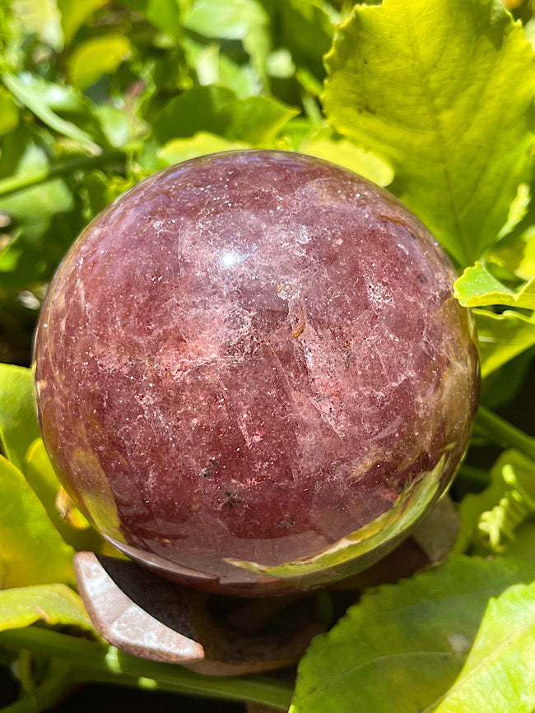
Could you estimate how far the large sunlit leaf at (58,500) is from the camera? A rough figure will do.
The z-distance from the camera to the large sunlit leaf at (58,500) is 249 millimetres.
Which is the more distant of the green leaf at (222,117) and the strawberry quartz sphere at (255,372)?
In this photo, of the green leaf at (222,117) and the strawberry quartz sphere at (255,372), the more distant one is the green leaf.
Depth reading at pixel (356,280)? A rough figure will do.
The image puts pixel (356,280) at a depth of 207 millimetres.
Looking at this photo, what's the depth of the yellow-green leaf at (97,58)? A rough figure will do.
From where the picture was taken, the yellow-green leaf at (97,58) is about 348 millimetres away.
